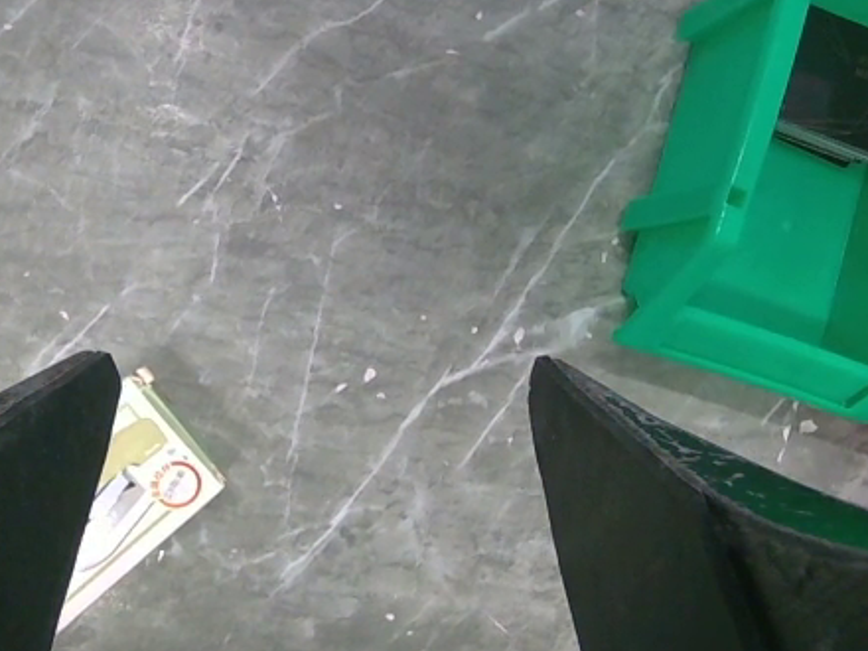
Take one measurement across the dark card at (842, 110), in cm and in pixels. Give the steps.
True span: about 6.0 cm
Edges: (829, 159), (866, 26)
Span in the image = sqrt((866 - 829)^2 + (159 - 26)^2) = 138 px
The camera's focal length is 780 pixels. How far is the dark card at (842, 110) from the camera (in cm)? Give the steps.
Distance = focal length * true span / span in the image = 780 * 6.0 / 138 = 33.9 cm
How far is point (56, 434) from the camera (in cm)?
12.7
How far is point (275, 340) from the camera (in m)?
0.321
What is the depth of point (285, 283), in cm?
32.3
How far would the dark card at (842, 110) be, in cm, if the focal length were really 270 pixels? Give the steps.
Distance = focal length * true span / span in the image = 270 * 6.0 / 138 = 11.7 cm
